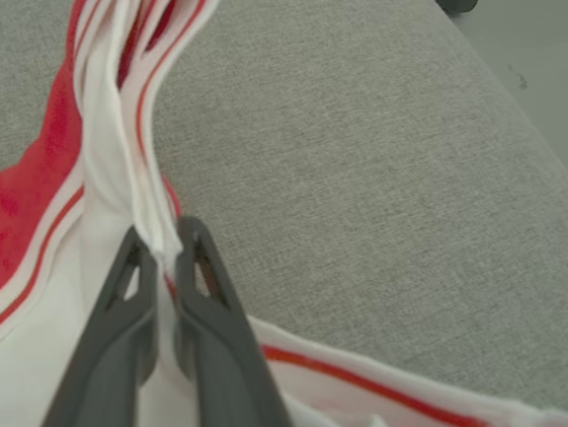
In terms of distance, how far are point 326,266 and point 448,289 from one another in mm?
51

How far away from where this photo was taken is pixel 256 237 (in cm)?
20.5

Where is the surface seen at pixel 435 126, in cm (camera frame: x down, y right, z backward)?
(-4.1, 6.9, -26.2)

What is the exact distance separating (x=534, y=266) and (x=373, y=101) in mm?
97

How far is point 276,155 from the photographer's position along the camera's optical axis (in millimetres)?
225

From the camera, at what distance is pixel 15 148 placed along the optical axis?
18.6 centimetres

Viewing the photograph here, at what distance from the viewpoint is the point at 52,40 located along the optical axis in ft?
0.705

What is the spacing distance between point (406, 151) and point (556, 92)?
2.397 ft

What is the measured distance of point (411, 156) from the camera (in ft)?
0.816

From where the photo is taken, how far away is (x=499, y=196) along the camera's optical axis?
253 mm

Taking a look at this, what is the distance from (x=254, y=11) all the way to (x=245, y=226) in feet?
0.400

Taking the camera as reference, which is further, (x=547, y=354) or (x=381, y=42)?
(x=381, y=42)

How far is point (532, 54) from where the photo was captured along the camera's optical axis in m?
0.909

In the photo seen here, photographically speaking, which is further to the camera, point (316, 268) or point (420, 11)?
point (420, 11)

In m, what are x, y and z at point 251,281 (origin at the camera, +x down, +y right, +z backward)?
(0.026, -0.012, -0.197)

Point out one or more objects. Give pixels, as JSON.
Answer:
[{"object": "white sleeve fabric", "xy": [115, 94]}]

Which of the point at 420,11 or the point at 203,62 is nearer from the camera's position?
the point at 203,62

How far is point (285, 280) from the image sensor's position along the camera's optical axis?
0.663ft
